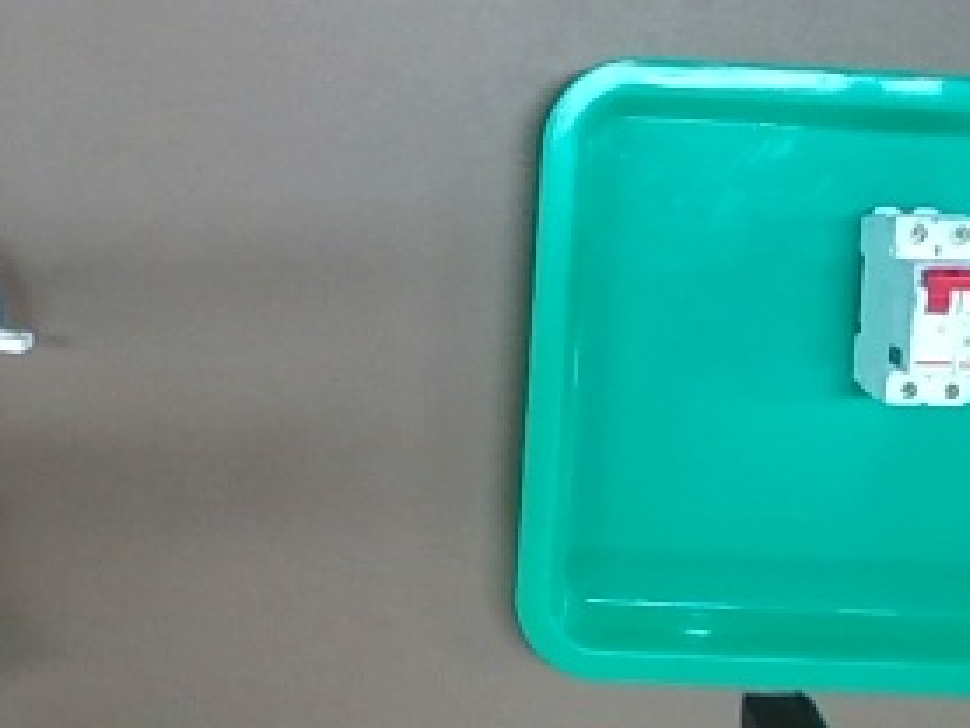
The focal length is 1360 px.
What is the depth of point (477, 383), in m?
0.591
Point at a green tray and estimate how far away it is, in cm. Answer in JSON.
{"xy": [740, 523], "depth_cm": 59.8}
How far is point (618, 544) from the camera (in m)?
0.598
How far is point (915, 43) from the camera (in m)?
0.581
